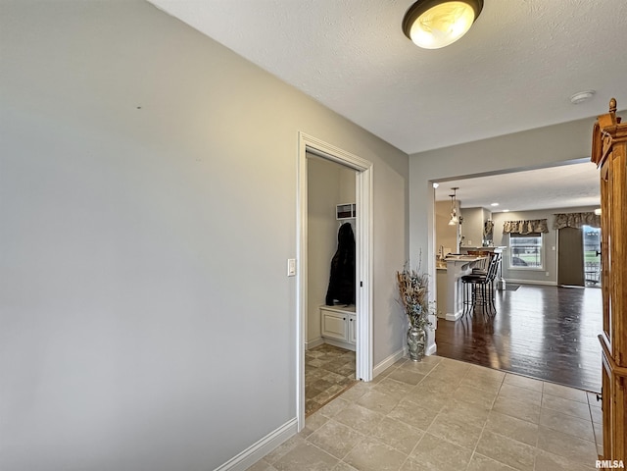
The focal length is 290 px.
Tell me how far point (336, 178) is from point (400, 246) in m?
1.33

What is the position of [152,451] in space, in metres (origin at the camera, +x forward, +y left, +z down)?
(1.33, 0.74, 0.99)

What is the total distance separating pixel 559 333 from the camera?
14.0ft

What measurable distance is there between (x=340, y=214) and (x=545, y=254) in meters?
8.95

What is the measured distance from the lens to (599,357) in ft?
10.9

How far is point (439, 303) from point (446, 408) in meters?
3.06

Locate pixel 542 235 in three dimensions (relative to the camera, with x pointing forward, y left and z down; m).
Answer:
(9.34, -7.38, 0.02)

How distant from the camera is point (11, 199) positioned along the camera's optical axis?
99cm

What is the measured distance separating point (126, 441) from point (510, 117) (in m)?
3.39

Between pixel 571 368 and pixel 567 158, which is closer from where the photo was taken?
pixel 567 158

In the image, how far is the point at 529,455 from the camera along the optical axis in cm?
180

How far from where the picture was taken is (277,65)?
179 centimetres

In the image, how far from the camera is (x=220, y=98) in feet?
5.28

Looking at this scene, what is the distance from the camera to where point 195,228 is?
58.7 inches

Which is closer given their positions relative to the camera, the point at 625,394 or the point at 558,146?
the point at 625,394

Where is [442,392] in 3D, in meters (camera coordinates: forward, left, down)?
(2.55, -1.14, 1.39)

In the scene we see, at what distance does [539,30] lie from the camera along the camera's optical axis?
1488mm

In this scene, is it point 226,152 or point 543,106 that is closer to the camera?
point 226,152

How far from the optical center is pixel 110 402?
1203 mm

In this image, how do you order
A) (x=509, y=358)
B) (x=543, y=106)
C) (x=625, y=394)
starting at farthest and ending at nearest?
(x=509, y=358) → (x=543, y=106) → (x=625, y=394)

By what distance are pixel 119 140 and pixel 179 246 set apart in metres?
0.53

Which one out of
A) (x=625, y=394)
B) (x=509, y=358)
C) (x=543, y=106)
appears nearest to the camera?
(x=625, y=394)

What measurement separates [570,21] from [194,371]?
2.56 m
